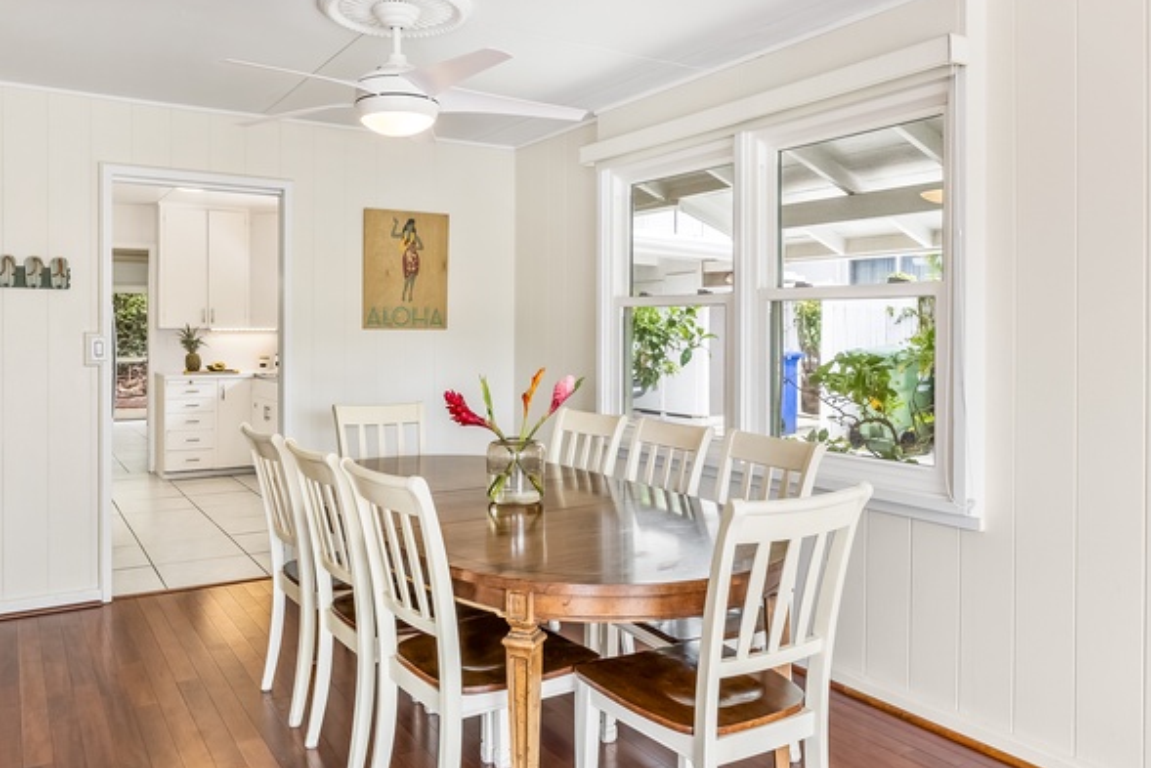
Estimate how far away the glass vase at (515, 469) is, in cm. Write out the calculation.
Endpoints: (515, 439), (515, 506)
Actual size ≈ 20.4 cm
Size in the image = 506 - 439 = 67 px
Focal length ≈ 940 px
Depth = focal length × actual size / size in the image = 940 × 20.4 / 67 = 286.2 cm
